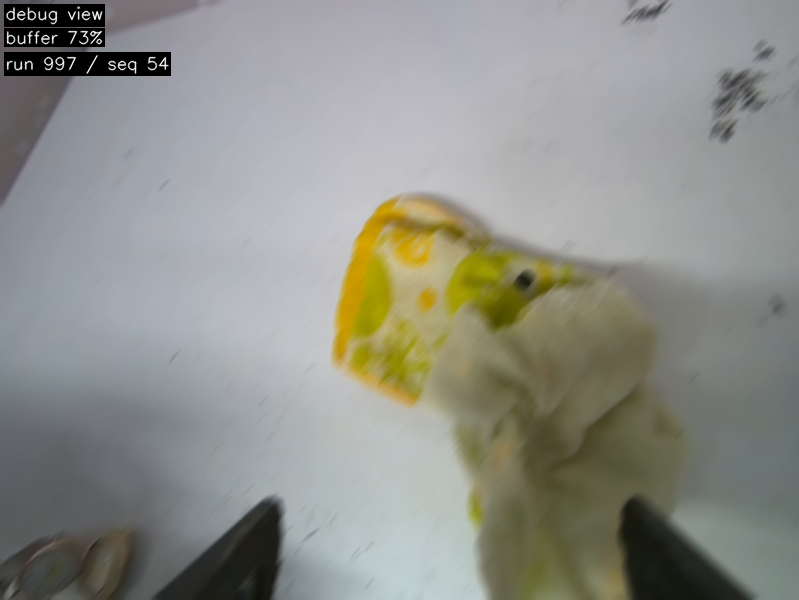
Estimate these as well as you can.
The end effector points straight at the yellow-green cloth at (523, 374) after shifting 3 cm right and 0 cm up.
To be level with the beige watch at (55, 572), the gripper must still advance 8 cm.
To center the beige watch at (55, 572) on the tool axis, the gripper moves 28 cm left and 18 cm down.
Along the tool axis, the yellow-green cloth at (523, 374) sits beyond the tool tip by 5 cm.
